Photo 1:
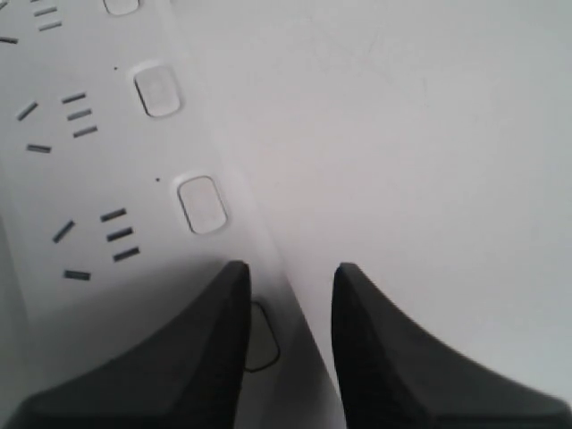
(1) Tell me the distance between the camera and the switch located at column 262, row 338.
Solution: about 12.1 centimeters
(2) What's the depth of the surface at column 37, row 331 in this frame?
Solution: about 11.6 centimeters
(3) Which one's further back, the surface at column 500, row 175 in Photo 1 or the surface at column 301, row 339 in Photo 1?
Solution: the surface at column 500, row 175 in Photo 1
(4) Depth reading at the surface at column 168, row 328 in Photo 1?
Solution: about 8.2 centimeters
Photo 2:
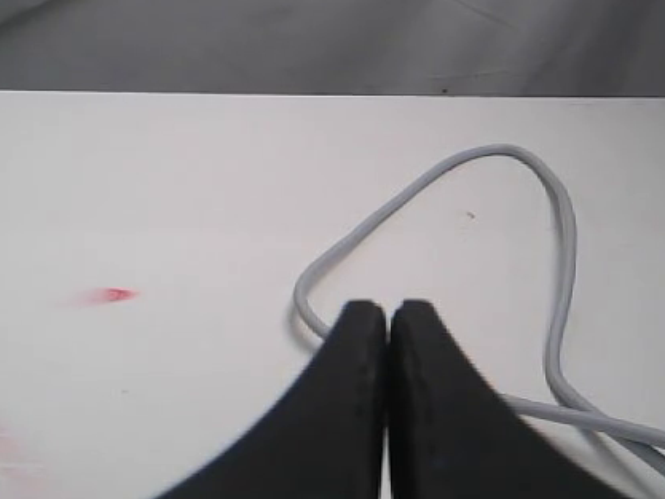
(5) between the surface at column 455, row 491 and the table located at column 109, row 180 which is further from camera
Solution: the table located at column 109, row 180
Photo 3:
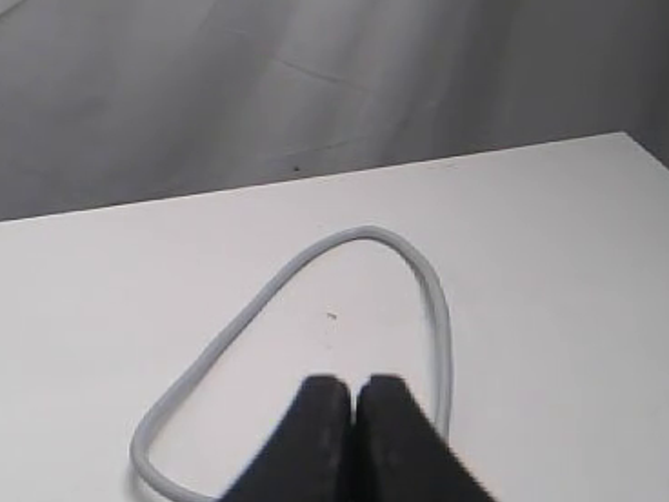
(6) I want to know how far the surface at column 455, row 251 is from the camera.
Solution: about 57.1 centimeters
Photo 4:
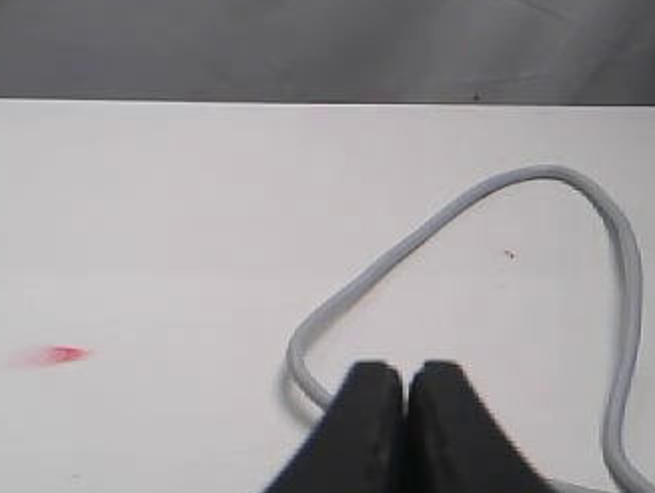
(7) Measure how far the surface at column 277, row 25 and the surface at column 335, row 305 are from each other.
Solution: about 53.2 centimeters
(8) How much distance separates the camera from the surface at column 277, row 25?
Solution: about 94.0 centimeters
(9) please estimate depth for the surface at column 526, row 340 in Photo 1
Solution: about 14.9 centimeters
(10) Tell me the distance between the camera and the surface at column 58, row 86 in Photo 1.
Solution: about 13.6 centimeters
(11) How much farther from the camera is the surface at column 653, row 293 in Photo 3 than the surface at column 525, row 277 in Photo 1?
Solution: 35.8 centimeters
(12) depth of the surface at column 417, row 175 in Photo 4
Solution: about 59.0 centimeters
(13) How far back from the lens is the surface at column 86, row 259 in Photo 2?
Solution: about 47.8 centimeters
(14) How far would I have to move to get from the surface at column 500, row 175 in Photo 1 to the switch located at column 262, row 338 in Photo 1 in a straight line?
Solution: about 10.5 centimeters
